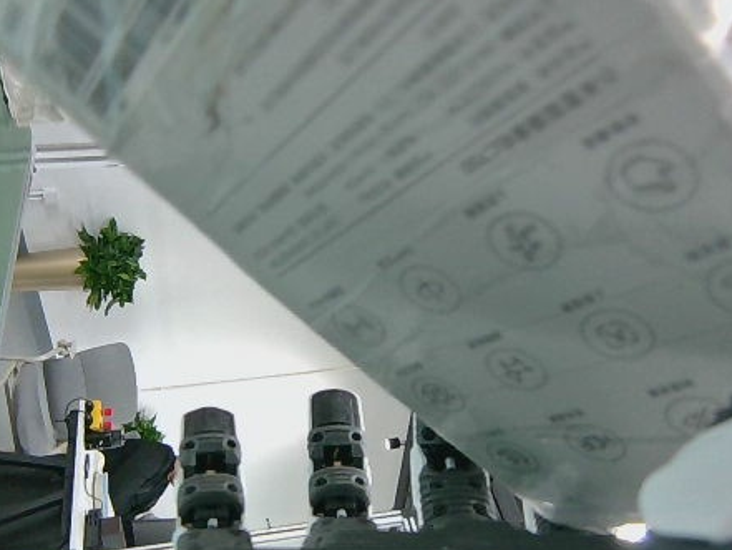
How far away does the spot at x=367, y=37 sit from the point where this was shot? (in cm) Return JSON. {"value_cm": 9.7}
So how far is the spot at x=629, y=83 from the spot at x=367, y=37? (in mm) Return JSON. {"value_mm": 32}
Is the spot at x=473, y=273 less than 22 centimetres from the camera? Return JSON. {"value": true}
